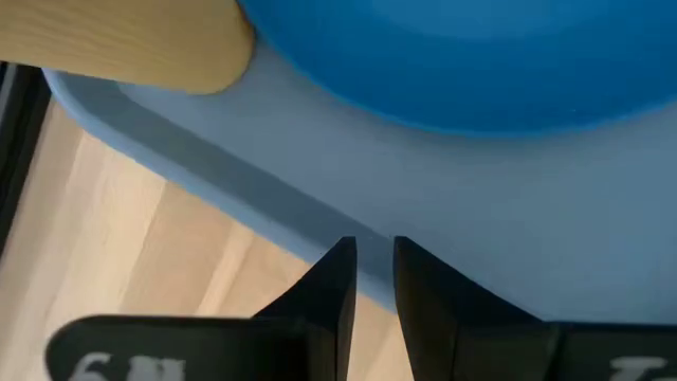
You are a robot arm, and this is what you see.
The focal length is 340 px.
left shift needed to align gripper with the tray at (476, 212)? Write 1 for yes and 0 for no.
0
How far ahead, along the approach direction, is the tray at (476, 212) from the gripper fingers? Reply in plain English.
The forward offset of the tray at (476, 212) from the gripper's fingertips along the tool axis is 3.8 cm.
